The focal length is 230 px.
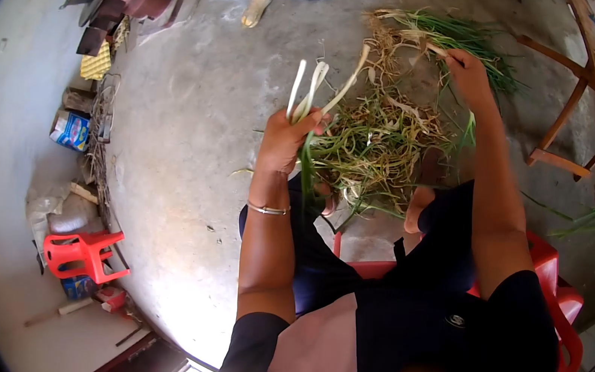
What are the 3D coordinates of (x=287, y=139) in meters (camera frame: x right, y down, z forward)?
(-0.013, -0.061, 0.299)

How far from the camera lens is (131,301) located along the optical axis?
4.667ft

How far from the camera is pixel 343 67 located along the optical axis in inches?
30.39

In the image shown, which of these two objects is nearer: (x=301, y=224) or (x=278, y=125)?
(x=278, y=125)

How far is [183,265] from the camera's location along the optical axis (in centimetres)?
111.3

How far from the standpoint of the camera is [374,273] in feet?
1.797

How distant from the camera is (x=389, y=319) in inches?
16.37

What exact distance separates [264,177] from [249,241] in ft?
0.334

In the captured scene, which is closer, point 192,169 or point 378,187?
point 378,187

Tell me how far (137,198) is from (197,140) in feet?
2.030

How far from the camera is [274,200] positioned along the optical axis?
32.3 cm

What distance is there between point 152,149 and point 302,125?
44.27 inches

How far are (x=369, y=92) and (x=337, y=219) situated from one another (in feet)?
1.578

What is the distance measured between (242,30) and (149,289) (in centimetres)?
171.2

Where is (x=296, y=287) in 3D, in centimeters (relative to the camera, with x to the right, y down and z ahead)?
(-0.4, 19.7, 41.8)

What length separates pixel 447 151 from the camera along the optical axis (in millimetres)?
640

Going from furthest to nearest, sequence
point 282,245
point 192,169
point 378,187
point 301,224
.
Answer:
point 192,169
point 378,187
point 301,224
point 282,245

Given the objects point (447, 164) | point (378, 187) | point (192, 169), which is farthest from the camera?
point (192, 169)

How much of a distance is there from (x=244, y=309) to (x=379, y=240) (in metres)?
0.638

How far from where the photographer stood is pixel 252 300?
0.321m

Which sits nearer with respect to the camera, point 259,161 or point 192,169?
point 259,161

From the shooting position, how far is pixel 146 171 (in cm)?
110.3

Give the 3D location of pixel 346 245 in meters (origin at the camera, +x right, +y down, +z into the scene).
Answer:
(0.181, 0.223, 0.825)
